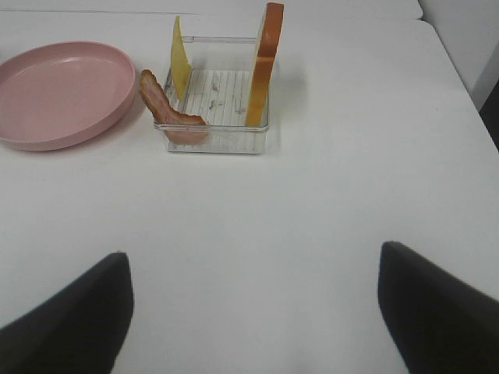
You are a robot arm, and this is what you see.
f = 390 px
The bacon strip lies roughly 35.3 cm from the fingertips.
